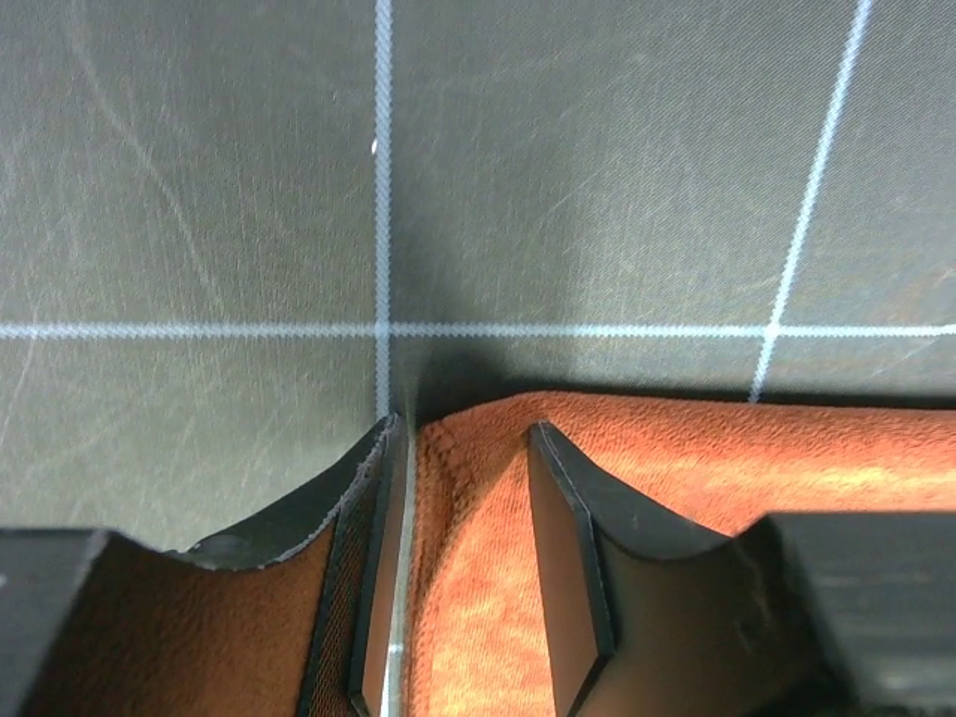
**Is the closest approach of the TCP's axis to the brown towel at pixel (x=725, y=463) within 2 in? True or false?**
false

